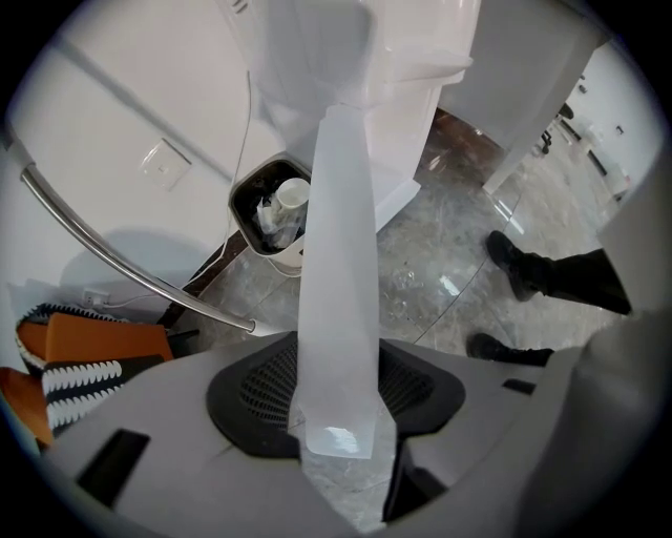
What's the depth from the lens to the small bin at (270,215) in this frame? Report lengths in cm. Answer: 35.1
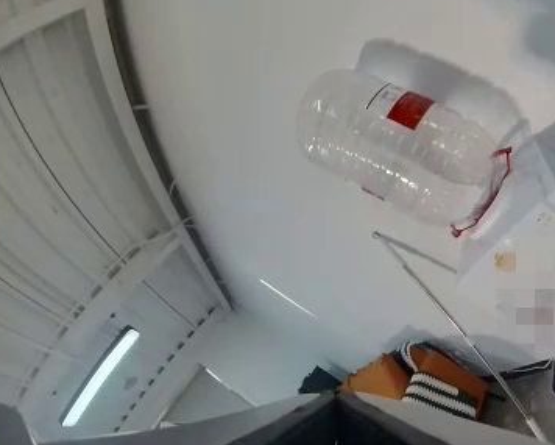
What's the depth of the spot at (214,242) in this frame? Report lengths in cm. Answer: 231.3
